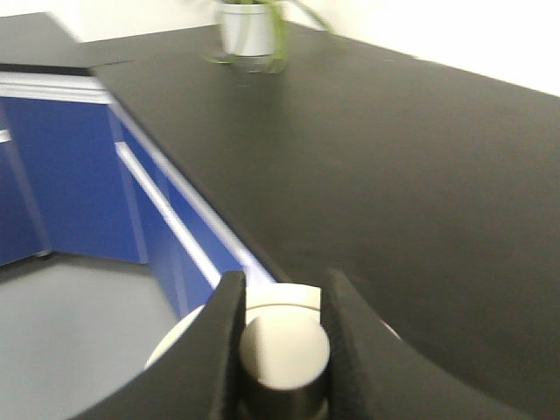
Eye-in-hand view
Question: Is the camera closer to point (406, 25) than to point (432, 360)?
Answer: no

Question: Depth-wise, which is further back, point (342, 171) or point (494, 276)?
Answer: point (342, 171)

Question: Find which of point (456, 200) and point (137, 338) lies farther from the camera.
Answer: point (137, 338)

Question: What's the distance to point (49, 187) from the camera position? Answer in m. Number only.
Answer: 1.392

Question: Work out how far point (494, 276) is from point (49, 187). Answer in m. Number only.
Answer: 1.349

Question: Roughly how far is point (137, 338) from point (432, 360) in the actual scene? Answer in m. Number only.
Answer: 1.175

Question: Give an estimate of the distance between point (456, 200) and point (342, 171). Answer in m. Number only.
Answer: 0.160

